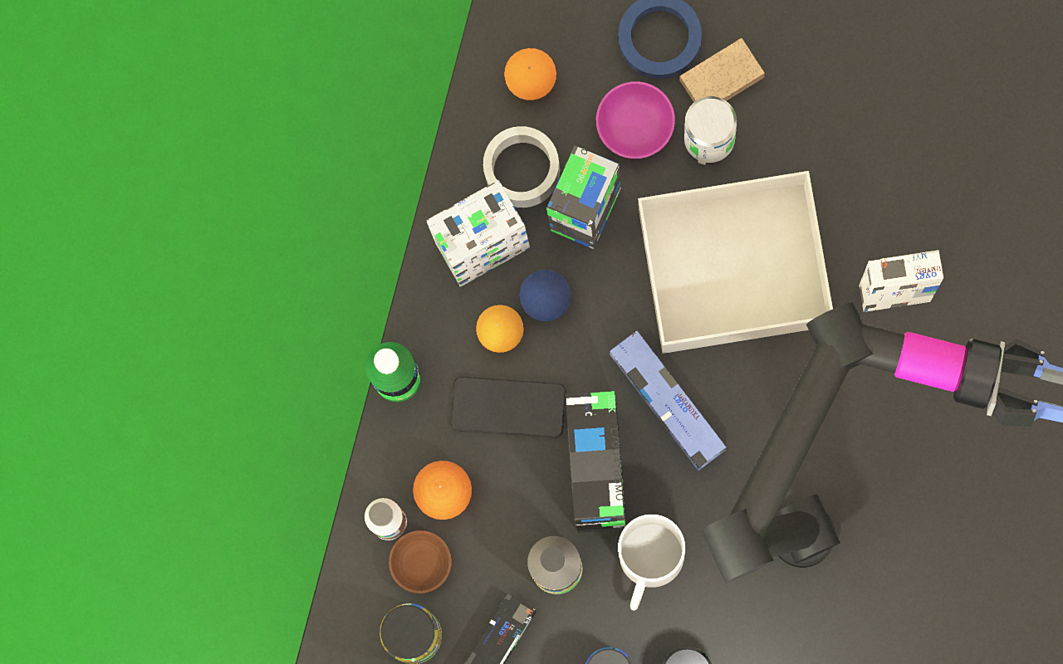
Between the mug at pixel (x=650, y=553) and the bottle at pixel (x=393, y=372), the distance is 0.4m.
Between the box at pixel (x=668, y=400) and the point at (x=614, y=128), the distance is 0.4m.
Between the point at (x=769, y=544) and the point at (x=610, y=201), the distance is 0.6m.
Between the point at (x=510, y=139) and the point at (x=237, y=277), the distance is 1.0m.
